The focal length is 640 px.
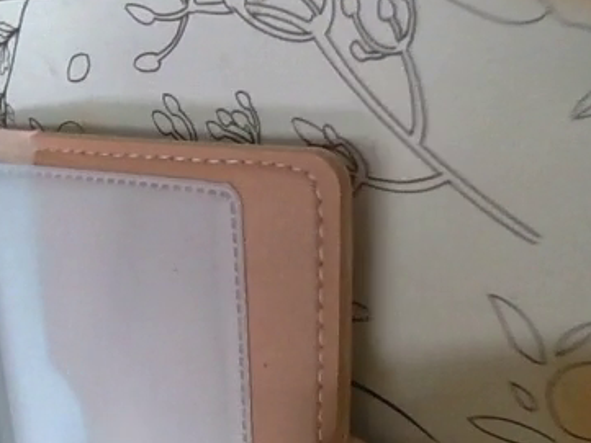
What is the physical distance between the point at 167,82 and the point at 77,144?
0.73 inches

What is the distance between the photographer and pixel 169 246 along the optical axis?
0.328ft

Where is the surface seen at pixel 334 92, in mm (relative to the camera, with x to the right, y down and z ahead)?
(5, -17, 86)

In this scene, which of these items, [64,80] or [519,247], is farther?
[64,80]

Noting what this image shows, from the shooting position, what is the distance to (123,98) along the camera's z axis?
0.352 ft

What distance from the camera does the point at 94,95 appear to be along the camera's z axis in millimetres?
111

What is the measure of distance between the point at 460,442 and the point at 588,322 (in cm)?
2.5

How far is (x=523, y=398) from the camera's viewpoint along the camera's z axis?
80 mm

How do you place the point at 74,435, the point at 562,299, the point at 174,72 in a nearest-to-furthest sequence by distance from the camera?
1. the point at 562,299
2. the point at 174,72
3. the point at 74,435

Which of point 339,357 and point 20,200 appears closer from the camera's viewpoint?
point 339,357

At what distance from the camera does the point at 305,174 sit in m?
0.084

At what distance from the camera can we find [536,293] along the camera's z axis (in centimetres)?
7.6

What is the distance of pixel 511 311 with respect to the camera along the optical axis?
7.8 centimetres

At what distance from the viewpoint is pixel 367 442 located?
0.311 feet

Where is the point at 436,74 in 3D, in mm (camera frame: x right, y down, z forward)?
(17, -18, 78)

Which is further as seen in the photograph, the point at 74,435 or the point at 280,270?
the point at 74,435

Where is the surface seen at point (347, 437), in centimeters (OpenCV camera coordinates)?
(0.8, 3.2, 9.2)

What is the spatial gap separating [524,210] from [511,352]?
0.061 ft

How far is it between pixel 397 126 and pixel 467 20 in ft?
0.051

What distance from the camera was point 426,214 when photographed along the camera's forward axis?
0.270 feet

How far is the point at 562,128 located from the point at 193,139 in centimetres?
5.5

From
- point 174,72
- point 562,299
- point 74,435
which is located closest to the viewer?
point 562,299
